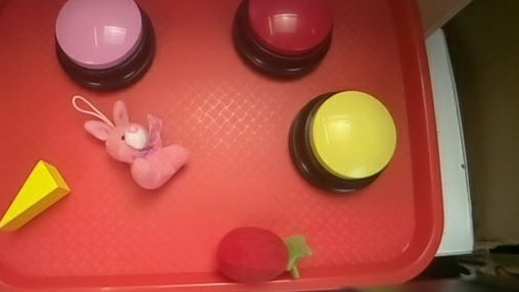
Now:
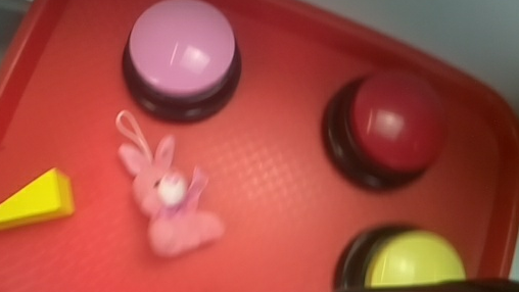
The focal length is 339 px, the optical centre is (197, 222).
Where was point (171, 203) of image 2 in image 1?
[139, 146]
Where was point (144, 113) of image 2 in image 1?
[92, 92]
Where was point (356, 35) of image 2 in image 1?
out of view
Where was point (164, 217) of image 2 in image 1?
[139, 157]
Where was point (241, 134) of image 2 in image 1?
[174, 77]
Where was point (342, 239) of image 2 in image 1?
[285, 125]
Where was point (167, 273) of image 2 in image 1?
[161, 205]
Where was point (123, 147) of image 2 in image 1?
[86, 124]
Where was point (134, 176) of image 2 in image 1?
[104, 141]
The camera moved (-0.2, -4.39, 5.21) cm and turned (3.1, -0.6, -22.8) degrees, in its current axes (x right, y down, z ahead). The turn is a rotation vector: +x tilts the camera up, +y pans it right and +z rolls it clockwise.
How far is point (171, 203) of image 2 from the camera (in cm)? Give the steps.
In image 1: (139, 146)
Lens distortion: small
Corrected for the turn = (139, 146) rotated by (-3.1, 0.6, 22.8) degrees = (173, 149)
Shift in y = 149 - 203 = -54 px
Pixels from centre = 149 - 222 = -73 px
Depth = (focal length × move down - pixels from centre × move ahead) / shift = (339 × (-4.39) - (-73) × 5.21) / (-54) = (-1488.21 - (-380.33)) / (-54) = -1107.88 / (-54) = 20.5 cm
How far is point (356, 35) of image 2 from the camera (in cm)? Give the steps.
In image 1: out of view, so can't triangulate
Depth by eye ≈ 25.0 cm
